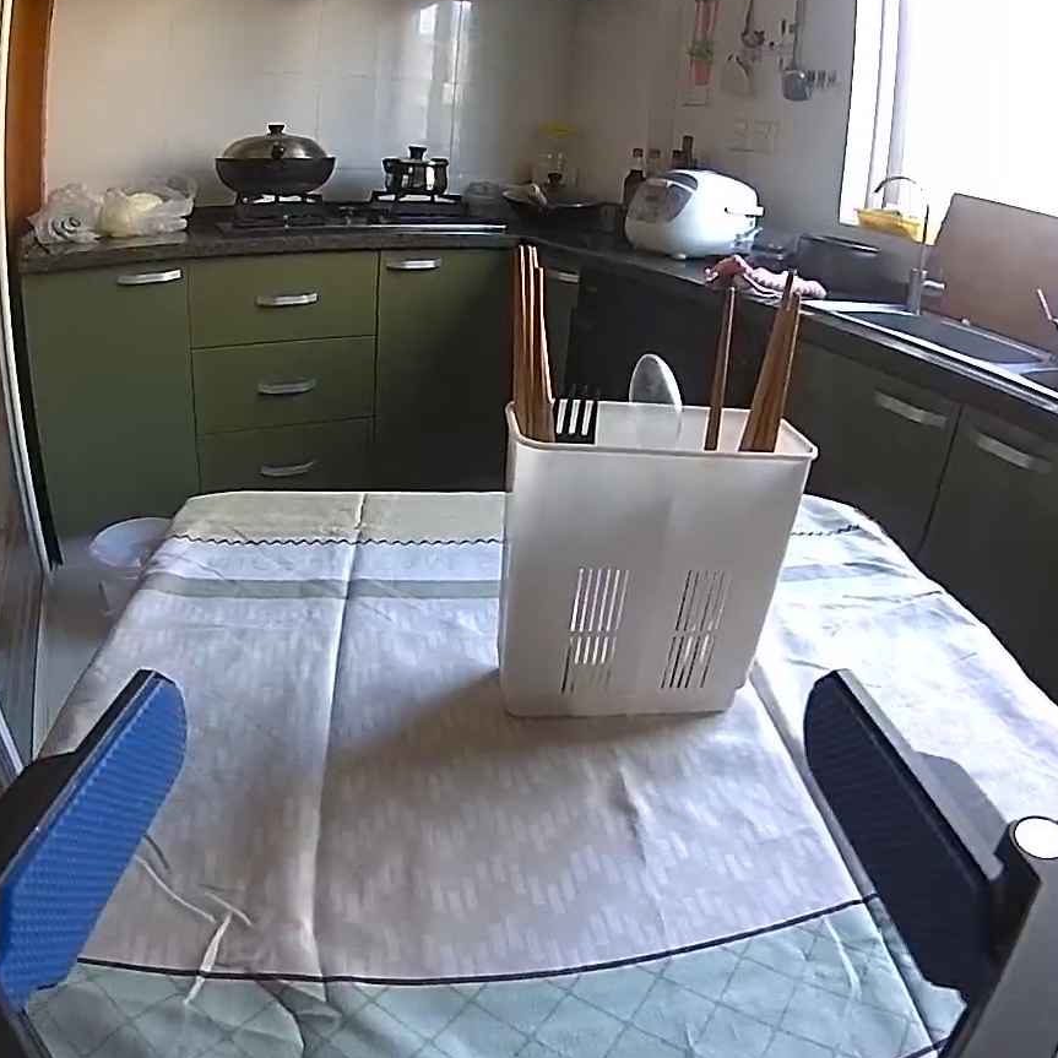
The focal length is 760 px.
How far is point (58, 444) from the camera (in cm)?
160.2
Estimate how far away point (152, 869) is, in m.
0.27
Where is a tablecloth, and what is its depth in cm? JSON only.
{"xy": [451, 846], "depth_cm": 30.3}
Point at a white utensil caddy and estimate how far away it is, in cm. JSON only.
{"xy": [647, 576], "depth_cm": 34.9}
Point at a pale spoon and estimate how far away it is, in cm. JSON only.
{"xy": [654, 386], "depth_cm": 37.7}
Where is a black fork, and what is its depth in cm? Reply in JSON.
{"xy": [574, 417], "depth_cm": 37.6}
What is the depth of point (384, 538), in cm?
55.2
